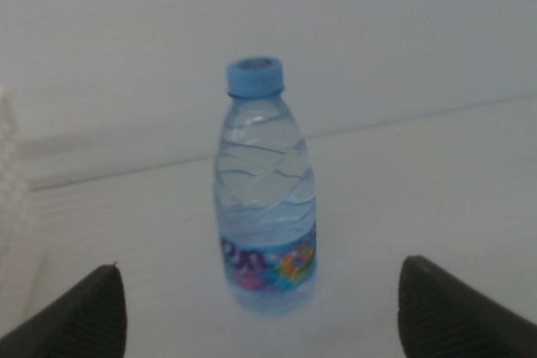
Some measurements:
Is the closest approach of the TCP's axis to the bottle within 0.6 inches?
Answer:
no
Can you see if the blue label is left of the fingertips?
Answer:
no
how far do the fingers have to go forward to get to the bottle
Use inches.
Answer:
Roughly 5.6 inches.
